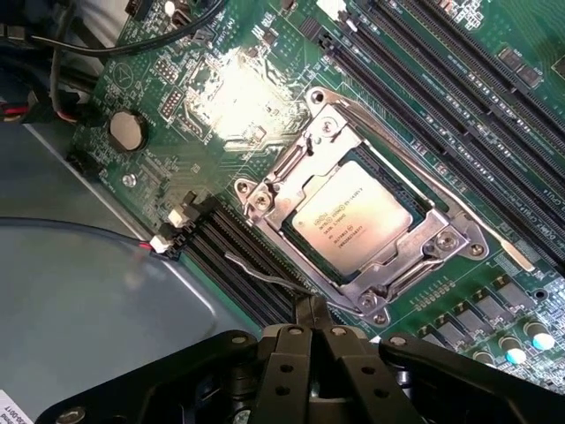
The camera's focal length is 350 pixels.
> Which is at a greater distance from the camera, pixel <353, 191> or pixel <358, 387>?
pixel <353, 191>
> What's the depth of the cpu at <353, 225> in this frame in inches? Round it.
about 6 inches
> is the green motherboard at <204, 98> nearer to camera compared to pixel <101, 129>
yep
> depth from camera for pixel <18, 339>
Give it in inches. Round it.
about 5 inches
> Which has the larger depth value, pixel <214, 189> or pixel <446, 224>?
pixel <214, 189>
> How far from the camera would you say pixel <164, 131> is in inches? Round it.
about 7 inches
